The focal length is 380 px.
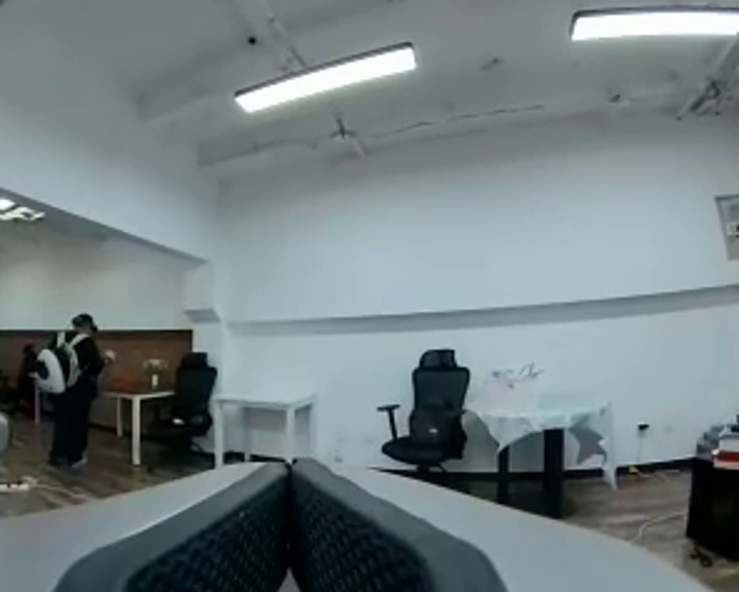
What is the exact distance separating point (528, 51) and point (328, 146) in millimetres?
2104

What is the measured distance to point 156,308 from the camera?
4321mm

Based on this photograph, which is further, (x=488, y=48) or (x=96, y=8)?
(x=488, y=48)

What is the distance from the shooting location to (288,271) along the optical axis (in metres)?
3.989

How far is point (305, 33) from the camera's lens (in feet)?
8.572

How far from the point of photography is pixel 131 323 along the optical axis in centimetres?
439.6

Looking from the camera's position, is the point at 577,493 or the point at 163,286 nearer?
the point at 577,493

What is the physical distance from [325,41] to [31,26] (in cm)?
238.6

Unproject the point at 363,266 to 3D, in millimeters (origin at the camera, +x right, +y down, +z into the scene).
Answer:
(-57, -300, 3802)

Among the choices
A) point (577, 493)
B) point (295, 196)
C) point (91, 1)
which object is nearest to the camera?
point (91, 1)

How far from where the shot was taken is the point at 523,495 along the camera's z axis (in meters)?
2.875

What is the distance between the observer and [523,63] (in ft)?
9.862

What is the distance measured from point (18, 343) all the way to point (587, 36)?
8.332m

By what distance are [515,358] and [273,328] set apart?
2.433m

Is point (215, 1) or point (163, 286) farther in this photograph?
point (163, 286)

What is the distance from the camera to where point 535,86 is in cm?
321.4

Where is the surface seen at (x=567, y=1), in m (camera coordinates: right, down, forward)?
(1.612, -2.180, 2.359)

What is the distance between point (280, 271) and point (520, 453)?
2.954m

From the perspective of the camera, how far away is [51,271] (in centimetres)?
494.1

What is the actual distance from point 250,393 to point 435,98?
360.1 centimetres

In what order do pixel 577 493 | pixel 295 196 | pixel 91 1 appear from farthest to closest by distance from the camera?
1. pixel 295 196
2. pixel 577 493
3. pixel 91 1

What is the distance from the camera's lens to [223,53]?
8.860 ft

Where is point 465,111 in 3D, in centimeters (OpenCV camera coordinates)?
(94.6, -170.9, 336.8)
